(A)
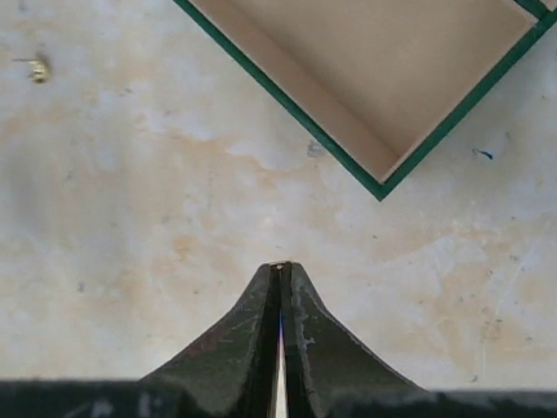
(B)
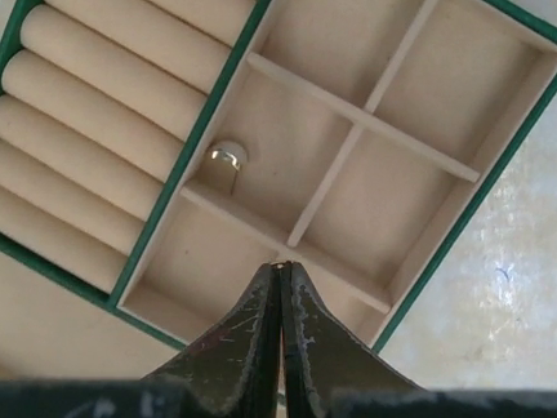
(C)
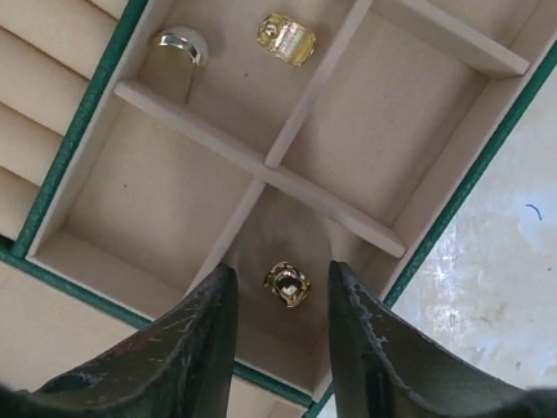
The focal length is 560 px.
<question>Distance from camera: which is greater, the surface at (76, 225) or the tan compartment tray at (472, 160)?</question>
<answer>the surface at (76, 225)</answer>
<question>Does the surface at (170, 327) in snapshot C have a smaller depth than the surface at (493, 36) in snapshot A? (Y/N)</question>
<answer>Y</answer>
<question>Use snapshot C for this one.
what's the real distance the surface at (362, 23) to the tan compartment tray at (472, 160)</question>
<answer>0.044 meters</answer>
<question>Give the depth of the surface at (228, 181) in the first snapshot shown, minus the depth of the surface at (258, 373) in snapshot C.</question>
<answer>0.080 meters</answer>
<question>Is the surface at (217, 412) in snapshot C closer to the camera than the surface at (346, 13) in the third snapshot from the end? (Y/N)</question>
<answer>Y</answer>
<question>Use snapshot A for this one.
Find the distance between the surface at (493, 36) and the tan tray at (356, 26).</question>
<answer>0.042 meters</answer>
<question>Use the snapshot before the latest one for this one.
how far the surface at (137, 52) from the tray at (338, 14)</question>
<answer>0.065 meters</answer>
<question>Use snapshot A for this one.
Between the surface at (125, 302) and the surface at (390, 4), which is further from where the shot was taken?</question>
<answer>the surface at (125, 302)</answer>
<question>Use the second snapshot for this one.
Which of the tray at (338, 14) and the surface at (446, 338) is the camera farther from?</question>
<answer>the surface at (446, 338)</answer>
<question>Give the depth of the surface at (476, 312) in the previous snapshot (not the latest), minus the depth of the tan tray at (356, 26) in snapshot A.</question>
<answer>0.030 meters</answer>
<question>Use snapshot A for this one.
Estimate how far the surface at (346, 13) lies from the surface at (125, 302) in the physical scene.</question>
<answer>0.187 meters</answer>
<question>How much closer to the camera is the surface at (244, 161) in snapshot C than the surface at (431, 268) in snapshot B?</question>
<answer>0.045 meters</answer>
